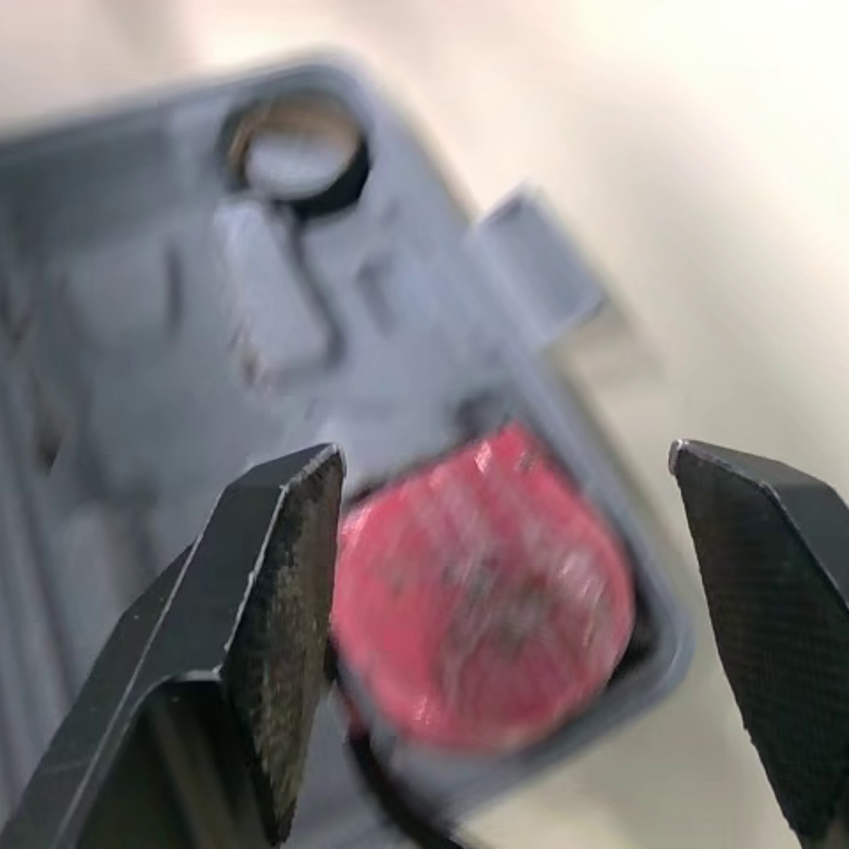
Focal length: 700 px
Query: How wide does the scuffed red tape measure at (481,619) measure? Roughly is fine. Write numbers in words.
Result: six centimetres
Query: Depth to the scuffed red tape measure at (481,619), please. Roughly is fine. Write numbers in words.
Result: fourteen centimetres
